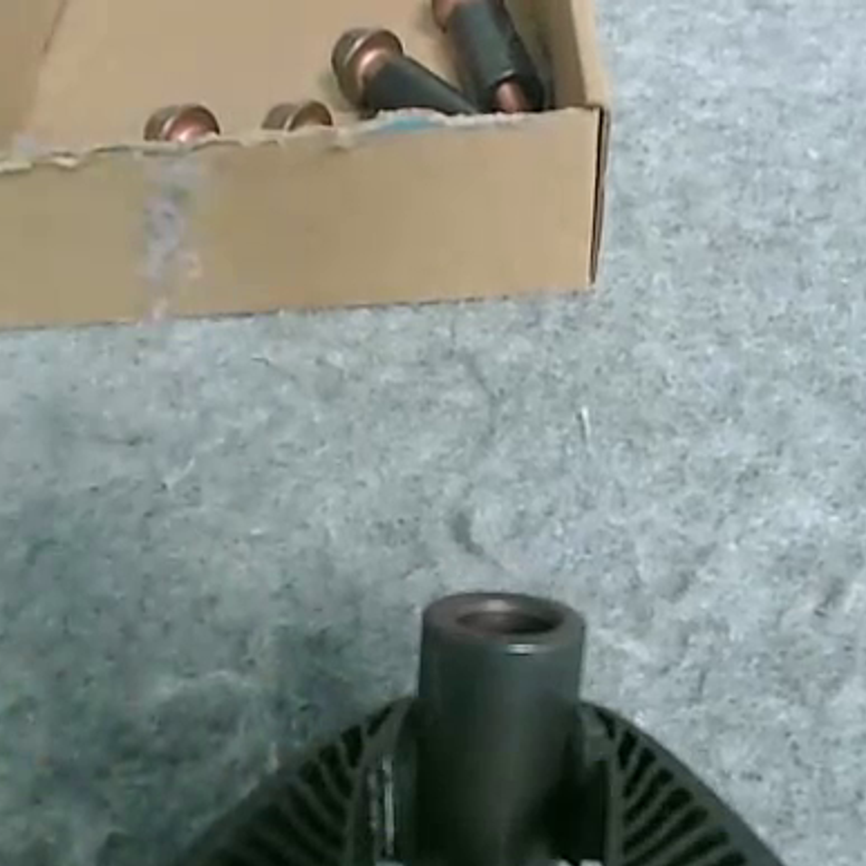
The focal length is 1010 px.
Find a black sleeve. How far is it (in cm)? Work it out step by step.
Location: (491, 750)
Edges: (397, 741), (579, 779)
Apparent size = sqrt((579 - 397)**2 + (779 - 741)**2) = 186 px
Physical size ~ 2.1 cm
Depth = focal length * physical size / apparent size = 1010 * 2.1 / 186 = 11.4 cm
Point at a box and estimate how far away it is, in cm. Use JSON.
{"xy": [231, 213], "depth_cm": 21.1}
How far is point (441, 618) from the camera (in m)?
0.113
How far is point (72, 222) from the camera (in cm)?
20.9
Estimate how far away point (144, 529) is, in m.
0.208
